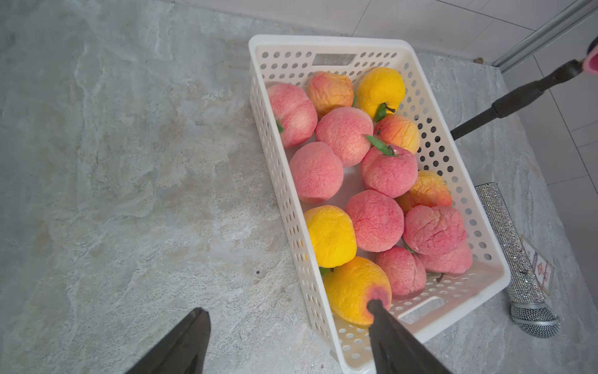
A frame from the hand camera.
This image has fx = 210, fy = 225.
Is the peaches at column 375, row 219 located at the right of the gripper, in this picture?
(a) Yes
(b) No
a
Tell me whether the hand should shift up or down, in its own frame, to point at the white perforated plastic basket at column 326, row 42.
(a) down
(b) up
b
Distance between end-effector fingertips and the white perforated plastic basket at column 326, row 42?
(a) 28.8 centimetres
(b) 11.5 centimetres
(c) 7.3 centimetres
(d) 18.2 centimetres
a
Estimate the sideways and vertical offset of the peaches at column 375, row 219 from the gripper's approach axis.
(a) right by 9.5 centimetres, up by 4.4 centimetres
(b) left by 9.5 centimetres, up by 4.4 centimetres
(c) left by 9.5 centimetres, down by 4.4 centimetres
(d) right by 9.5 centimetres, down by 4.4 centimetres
d
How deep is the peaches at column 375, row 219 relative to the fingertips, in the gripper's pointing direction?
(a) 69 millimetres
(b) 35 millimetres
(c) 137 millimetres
c
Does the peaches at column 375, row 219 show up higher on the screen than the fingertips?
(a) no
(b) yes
b
